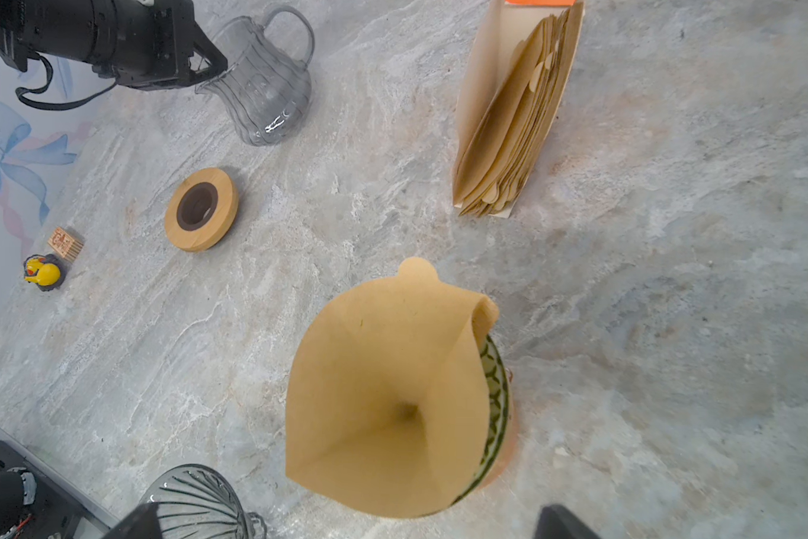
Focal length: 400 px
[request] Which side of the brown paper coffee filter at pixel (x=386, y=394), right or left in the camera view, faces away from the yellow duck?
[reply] Right.
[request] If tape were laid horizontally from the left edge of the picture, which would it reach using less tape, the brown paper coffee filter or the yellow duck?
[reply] The yellow duck.
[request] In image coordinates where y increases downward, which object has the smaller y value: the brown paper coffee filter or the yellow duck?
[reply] The yellow duck.
